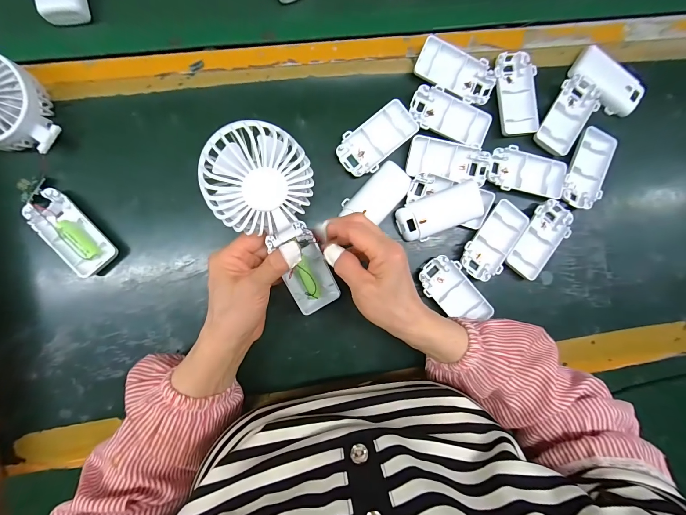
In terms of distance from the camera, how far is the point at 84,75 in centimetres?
32.4

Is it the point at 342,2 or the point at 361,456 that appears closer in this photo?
the point at 361,456

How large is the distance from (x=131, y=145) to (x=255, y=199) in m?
0.211

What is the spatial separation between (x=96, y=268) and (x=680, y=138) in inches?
28.81

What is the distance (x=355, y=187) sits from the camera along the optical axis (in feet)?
1.155

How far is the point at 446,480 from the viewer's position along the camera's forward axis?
19.4cm

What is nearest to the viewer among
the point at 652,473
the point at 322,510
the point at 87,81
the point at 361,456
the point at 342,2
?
the point at 322,510

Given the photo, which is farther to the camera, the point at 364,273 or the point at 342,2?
the point at 342,2

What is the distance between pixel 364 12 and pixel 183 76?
0.229m

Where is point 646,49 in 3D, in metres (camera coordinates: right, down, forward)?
(0.389, -0.267, 0.388)

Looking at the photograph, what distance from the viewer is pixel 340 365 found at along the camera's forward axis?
347 mm

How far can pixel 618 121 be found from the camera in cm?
38.7

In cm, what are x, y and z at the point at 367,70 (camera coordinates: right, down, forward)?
(2.9, -21.7, 35.2)

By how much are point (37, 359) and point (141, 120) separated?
28.2cm

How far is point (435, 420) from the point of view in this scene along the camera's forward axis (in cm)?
24.2

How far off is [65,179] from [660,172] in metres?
0.734

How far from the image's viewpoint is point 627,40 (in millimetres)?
389

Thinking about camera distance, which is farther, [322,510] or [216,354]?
[216,354]

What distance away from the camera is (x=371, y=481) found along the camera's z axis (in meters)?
0.194

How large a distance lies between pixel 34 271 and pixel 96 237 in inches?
3.42

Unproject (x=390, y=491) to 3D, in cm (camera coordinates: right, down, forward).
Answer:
(2.9, 14.5, 18.8)

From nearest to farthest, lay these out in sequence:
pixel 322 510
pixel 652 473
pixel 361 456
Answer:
1. pixel 322 510
2. pixel 361 456
3. pixel 652 473

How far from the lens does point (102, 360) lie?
0.330 meters
